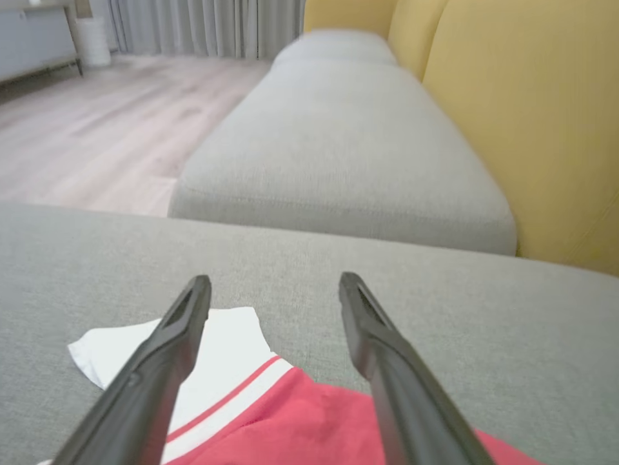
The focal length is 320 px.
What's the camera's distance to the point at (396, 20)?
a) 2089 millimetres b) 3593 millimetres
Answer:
a) 2089 millimetres
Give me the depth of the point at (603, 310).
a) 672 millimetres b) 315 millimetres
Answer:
b) 315 millimetres
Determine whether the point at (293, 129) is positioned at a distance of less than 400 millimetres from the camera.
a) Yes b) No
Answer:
b) No
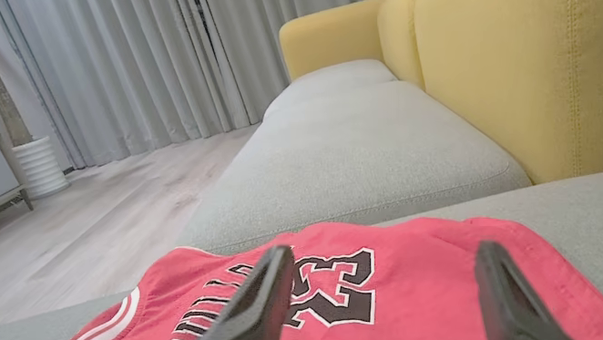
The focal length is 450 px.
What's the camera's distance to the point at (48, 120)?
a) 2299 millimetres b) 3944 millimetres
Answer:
b) 3944 millimetres
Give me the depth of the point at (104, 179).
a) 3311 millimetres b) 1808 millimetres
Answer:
a) 3311 millimetres
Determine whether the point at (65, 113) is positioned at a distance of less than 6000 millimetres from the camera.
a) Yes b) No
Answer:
a) Yes
